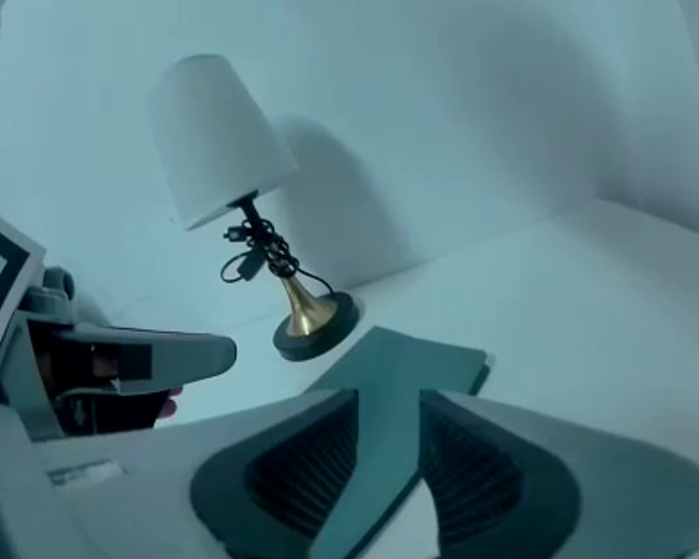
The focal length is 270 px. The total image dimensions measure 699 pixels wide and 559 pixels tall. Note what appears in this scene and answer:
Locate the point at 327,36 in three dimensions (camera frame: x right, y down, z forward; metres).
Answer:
(-0.044, -0.360, 0.316)

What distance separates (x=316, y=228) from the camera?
0.450m

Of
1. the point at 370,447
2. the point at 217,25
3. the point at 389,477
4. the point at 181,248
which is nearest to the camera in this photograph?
the point at 389,477

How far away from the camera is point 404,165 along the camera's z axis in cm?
38.3

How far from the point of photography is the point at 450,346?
257 millimetres

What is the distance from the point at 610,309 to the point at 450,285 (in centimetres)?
19.6

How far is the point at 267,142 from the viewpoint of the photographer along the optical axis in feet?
0.898

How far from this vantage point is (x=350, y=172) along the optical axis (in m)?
0.401

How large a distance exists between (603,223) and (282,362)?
1.648 feet

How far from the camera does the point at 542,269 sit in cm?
28.1

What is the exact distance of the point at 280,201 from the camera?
0.440 m

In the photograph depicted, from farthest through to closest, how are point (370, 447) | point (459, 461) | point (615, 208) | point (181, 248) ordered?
point (181, 248)
point (615, 208)
point (370, 447)
point (459, 461)

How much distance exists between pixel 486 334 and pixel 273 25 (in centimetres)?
52.6

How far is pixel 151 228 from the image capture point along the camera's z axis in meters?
0.513

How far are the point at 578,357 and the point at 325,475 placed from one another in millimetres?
205

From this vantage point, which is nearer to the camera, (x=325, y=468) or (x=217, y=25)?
(x=325, y=468)

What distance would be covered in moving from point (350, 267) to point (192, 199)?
0.274m

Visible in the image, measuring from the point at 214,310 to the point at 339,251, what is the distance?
1.048 feet

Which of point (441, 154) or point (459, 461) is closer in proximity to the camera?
point (459, 461)

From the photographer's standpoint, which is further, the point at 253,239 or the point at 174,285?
the point at 174,285

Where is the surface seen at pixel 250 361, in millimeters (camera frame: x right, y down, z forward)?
(-160, 131, 425)

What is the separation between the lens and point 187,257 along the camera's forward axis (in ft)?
1.722

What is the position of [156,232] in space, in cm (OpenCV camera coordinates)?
(-40.9, -9.1, 51.4)
